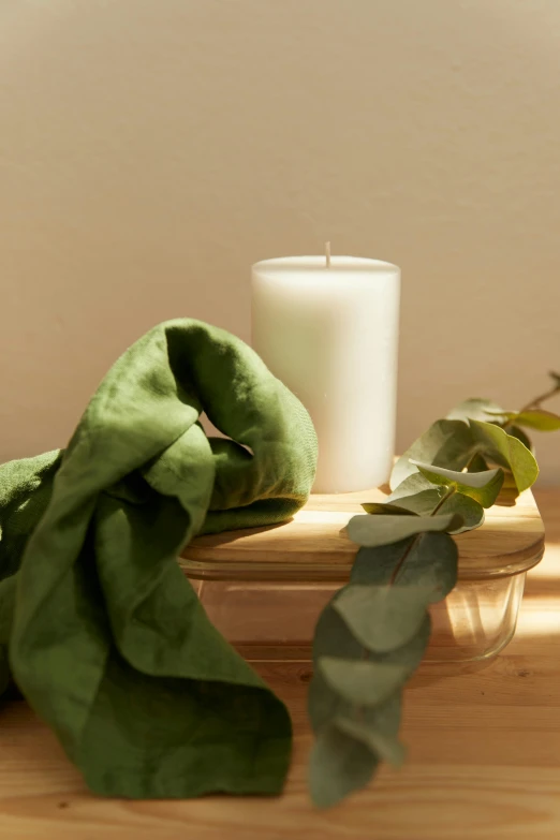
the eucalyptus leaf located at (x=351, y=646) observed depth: 0.588 m
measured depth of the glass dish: 0.651 m
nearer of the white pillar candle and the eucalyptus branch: the eucalyptus branch
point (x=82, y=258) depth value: 0.879 m
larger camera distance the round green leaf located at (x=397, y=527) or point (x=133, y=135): point (x=133, y=135)
